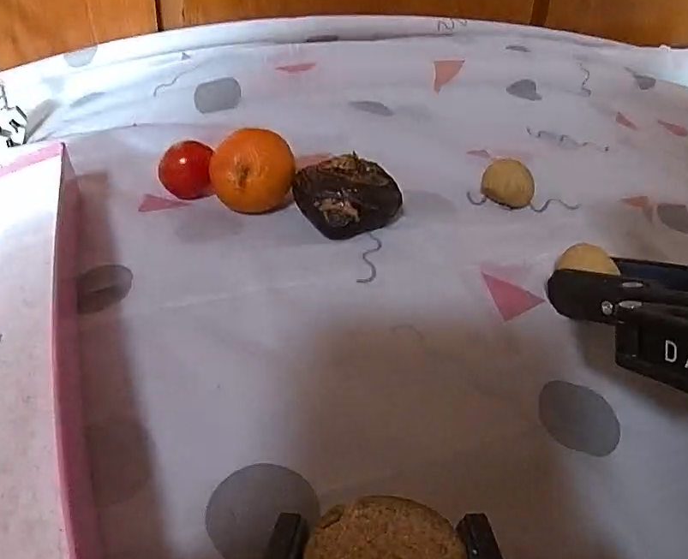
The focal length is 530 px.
In the actual world, the spot at pixel x=382, y=114 is how far from the spot at pixel x=536, y=98?
(1) 14.4 centimeters
(2) 20.6 centimeters
(3) 10.1 centimeters

(1) 14.4 centimeters

What distance separates the spot at pixel x=540, y=228 from the camera?
(1) 24.9 centimeters
(2) 11.5 centimeters

(1) 24.9 centimeters

Give me the range from the camera to the spot at pixel x=382, y=114.
(1) 48.3 centimeters
(2) 33.9 centimeters
(3) 23.8 centimeters

(2) 33.9 centimeters

closer to camera: the spot at pixel x=536, y=98 or the spot at pixel x=63, y=253?
(1) the spot at pixel x=63, y=253
(2) the spot at pixel x=536, y=98

(1) the spot at pixel x=63, y=253

Which has more distance from the camera: the spot at pixel x=420, y=75 or the spot at pixel x=280, y=389?
(1) the spot at pixel x=420, y=75
(2) the spot at pixel x=280, y=389

(1) the spot at pixel x=420, y=75

